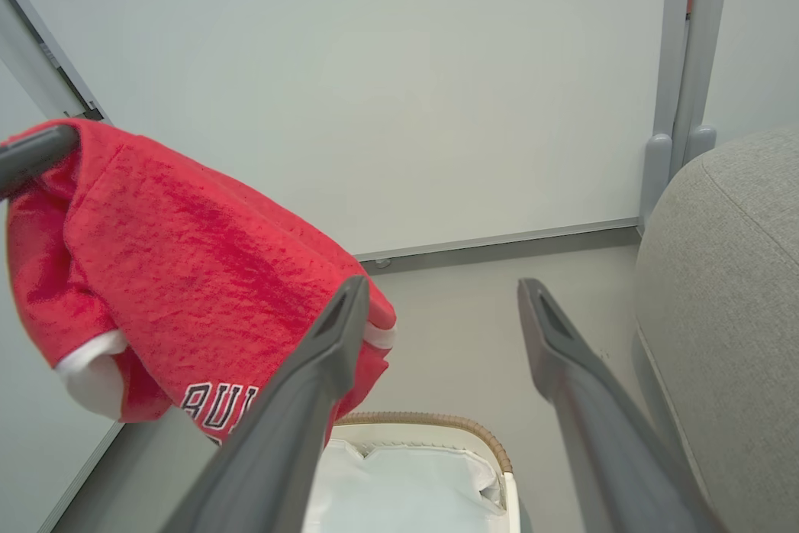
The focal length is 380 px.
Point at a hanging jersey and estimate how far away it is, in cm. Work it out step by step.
Position in the image: (169, 273)
Edge pixels: (70, 394), (209, 169)
Span in the image = sqrt((209 - 70)**2 + (394 - 169)**2) = 264 px
Actual span ~ 11.4 cm
Distance from the camera = focal length * actual span / span in the image = 380 * 11.4 / 264 = 16.4 cm
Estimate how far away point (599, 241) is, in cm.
77.8
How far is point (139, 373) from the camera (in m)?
0.171
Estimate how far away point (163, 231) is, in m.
0.164
